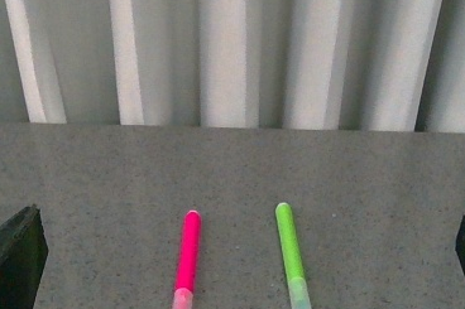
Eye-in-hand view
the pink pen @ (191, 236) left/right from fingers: 2 cm left
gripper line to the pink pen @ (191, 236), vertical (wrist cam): 26 cm down
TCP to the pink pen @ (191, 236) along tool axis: 26 cm
